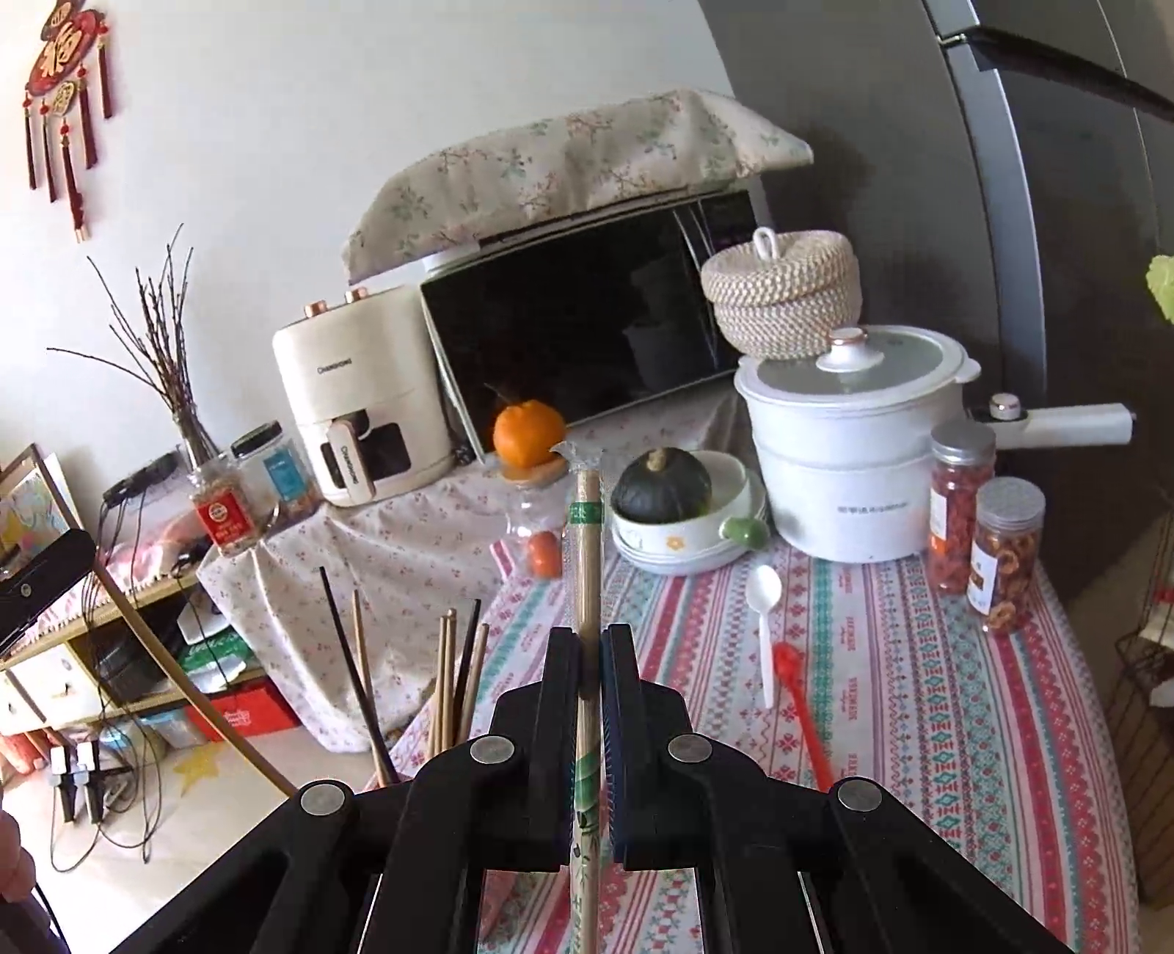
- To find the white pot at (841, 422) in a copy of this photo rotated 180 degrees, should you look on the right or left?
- Left
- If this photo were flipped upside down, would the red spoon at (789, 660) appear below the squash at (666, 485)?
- No
